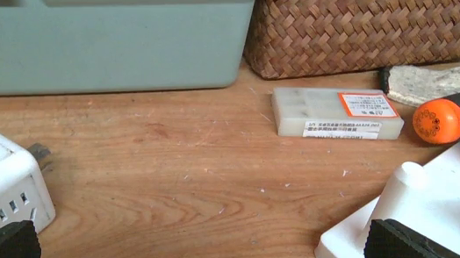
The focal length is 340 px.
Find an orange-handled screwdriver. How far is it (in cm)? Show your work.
Pixel: (443, 120)
Edges: (441, 98), (451, 142)
Apparent size = √((451 − 441)² + (142 − 98)²) = 45 px
Actual size ≈ 3.2 cm
Distance = focal length × actual size / apparent size = 340 × 3.2 / 45 = 24.2 cm
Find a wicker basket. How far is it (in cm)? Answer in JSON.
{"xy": [367, 28], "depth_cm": 32.0}
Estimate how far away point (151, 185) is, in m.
0.233
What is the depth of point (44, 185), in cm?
18.9
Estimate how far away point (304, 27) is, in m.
0.309
